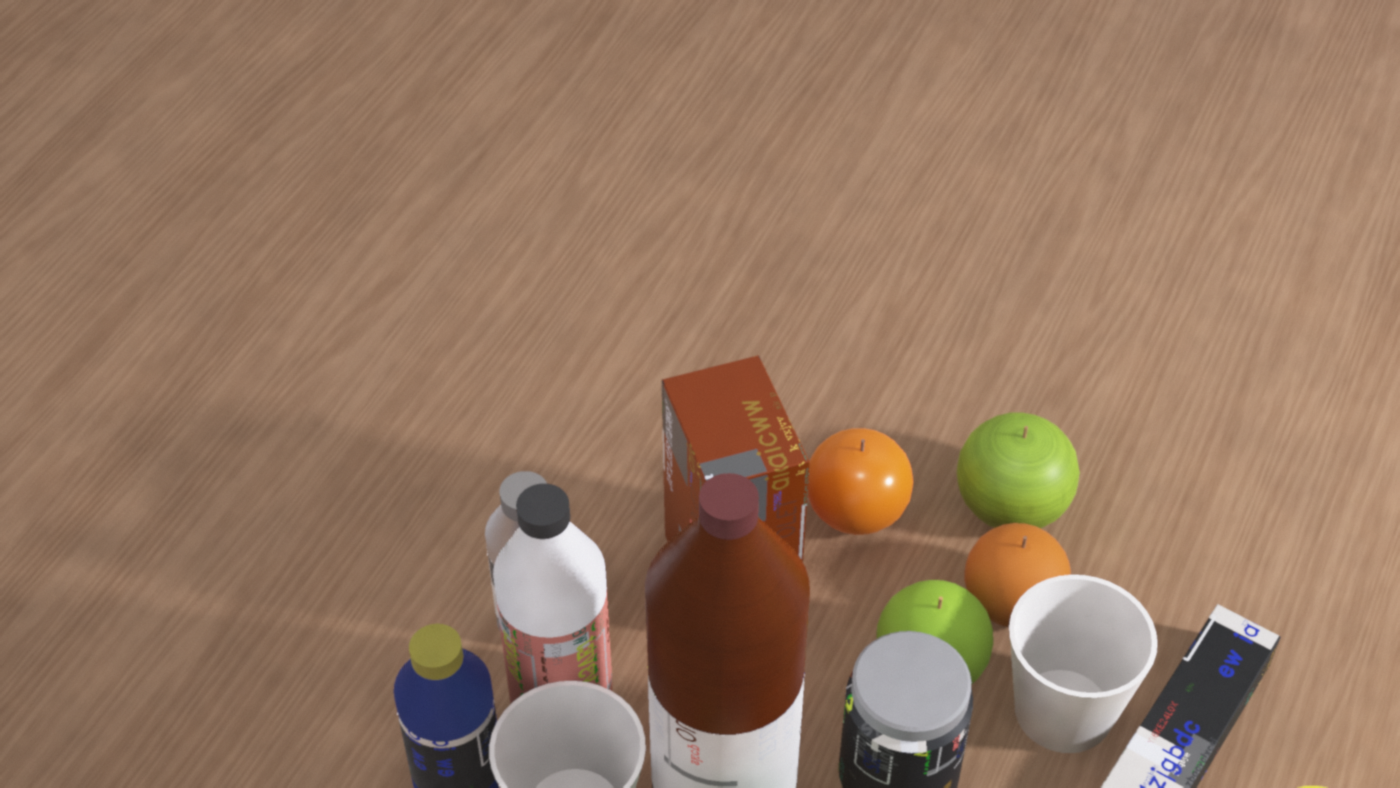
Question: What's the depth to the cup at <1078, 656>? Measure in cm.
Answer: It's 130 cm away.

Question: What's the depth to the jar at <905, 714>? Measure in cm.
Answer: It's 116 cm away.

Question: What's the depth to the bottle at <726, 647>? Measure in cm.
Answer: It's 104 cm away.

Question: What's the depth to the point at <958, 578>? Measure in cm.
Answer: It's 136 cm away.

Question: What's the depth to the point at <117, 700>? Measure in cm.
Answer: It's 130 cm away.

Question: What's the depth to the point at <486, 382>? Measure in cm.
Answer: It's 147 cm away.

